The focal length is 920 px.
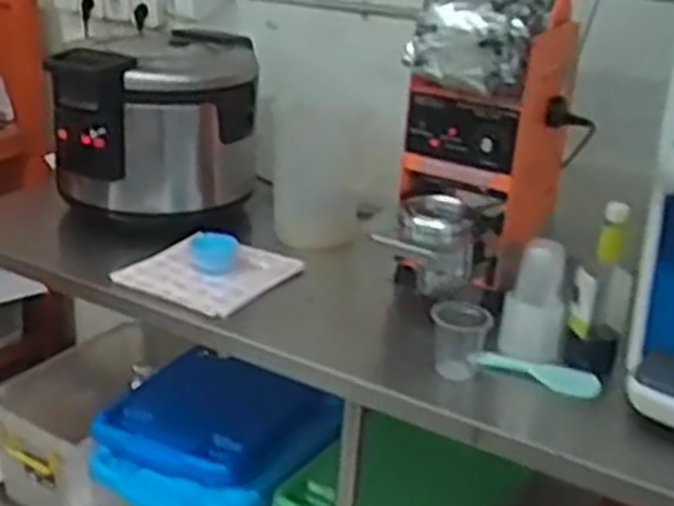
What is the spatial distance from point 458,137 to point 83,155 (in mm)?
761

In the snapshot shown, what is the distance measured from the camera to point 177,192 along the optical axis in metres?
1.881

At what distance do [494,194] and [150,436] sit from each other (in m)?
0.858

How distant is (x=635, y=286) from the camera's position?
1466 millimetres

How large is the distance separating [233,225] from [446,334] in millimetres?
781

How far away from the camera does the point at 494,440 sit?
1299mm

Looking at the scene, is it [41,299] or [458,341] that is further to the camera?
[41,299]

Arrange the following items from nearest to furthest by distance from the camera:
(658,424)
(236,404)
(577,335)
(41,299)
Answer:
(658,424) < (577,335) < (236,404) < (41,299)

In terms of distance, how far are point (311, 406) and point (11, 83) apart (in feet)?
4.714

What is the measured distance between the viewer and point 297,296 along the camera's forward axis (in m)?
1.691

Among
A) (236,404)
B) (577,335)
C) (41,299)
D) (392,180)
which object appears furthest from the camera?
(41,299)

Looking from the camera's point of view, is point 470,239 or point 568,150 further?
point 568,150

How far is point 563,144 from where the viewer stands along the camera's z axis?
181.4 cm

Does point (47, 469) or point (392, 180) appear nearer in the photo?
point (392, 180)

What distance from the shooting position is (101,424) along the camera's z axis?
189.4cm

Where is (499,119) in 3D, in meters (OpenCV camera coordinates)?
(0.256, -0.211, 1.459)

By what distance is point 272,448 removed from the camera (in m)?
1.835

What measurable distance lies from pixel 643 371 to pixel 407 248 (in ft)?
1.376

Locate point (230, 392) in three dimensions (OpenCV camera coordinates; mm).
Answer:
(-224, 293, 1919)

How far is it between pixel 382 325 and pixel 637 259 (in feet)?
1.514

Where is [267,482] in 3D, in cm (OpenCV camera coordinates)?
(-13.4, 44.4, 177.6)

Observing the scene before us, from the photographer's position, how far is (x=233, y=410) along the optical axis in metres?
1.888

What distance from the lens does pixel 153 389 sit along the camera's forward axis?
1.990 meters
